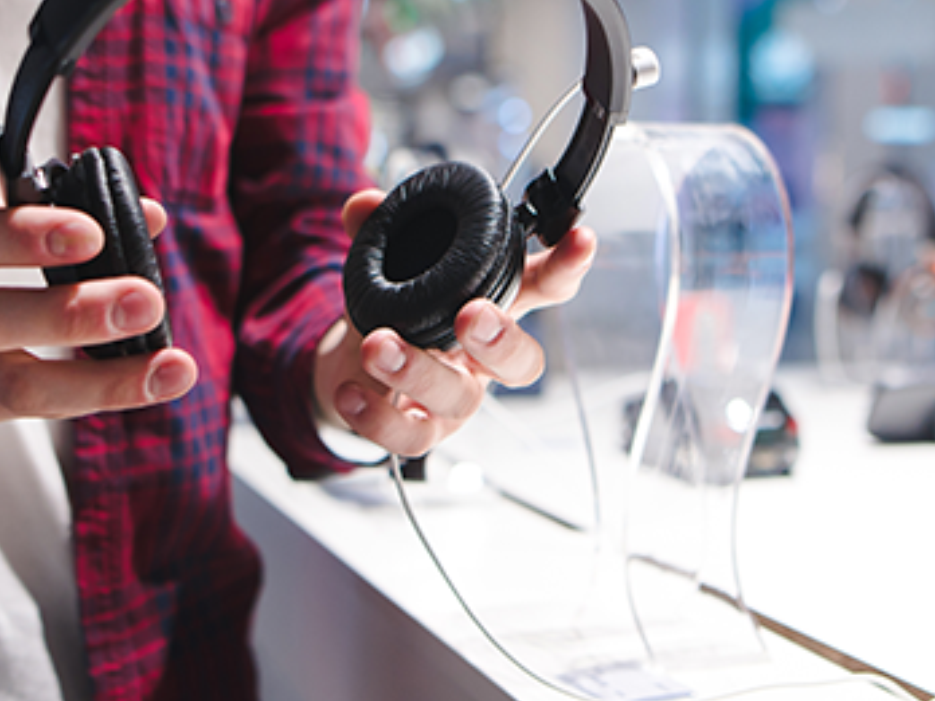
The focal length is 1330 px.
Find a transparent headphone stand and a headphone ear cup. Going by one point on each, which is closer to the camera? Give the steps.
Transparent headphone stand: at (627, 436), depth ≈ 65.8 cm
Headphone ear cup: at (122, 235), depth ≈ 39.7 cm
Comparison: 39.7 < 65.8
Closer to the camera: headphone ear cup
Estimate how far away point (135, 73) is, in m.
0.607
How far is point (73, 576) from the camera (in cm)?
60.2
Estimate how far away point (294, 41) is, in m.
0.713
